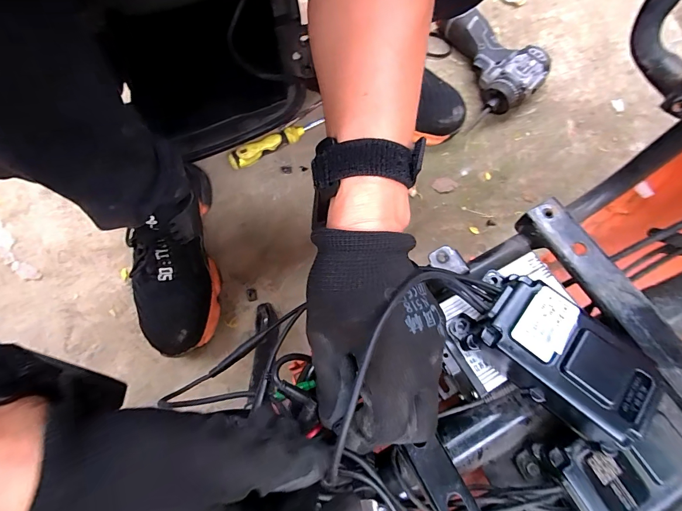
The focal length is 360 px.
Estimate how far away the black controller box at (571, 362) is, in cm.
23.0
